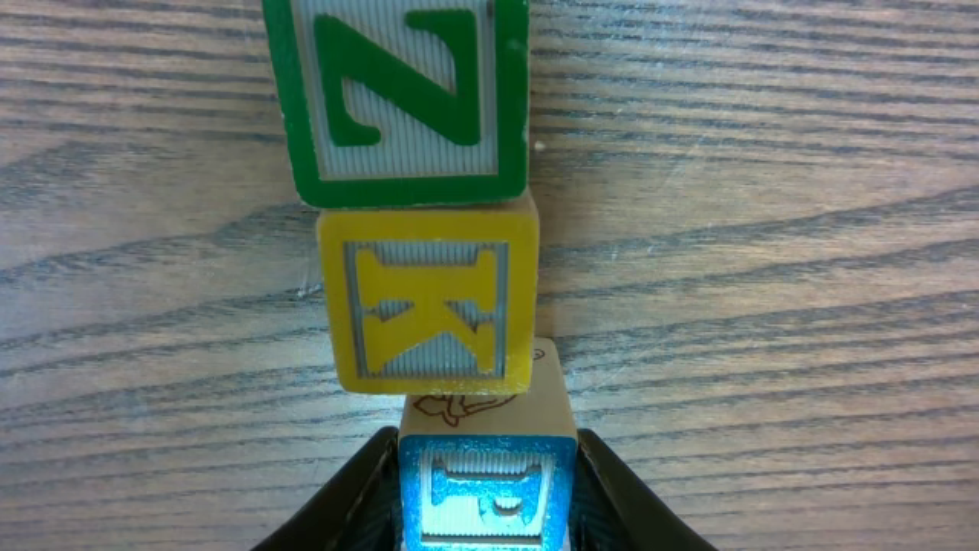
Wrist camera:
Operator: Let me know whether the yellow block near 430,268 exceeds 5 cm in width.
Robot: no
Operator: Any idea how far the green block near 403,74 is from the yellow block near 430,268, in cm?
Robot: 2.5 cm
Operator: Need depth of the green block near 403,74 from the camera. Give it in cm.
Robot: 5.8 cm
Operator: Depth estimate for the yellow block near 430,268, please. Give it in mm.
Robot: 69 mm
